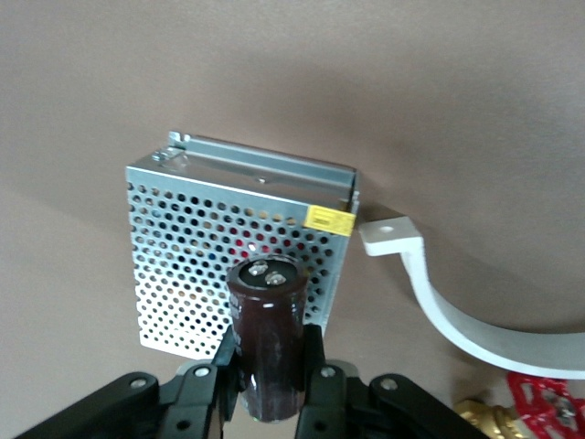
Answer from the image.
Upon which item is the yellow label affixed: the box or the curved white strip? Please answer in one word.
Box
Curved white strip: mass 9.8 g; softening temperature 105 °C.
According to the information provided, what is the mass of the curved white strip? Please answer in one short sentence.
The mass of the curved white strip is 9.8 g.
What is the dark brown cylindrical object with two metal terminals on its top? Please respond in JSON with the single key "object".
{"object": "capacitor"}
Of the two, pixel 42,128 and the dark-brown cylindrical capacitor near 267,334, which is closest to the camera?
The dark-brown cylindrical capacitor near 267,334.
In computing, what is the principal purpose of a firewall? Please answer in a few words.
Filtering network traffic
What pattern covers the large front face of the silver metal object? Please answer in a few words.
Rows of round holes
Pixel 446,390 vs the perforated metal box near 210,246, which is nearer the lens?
The perforated metal box near 210,246.
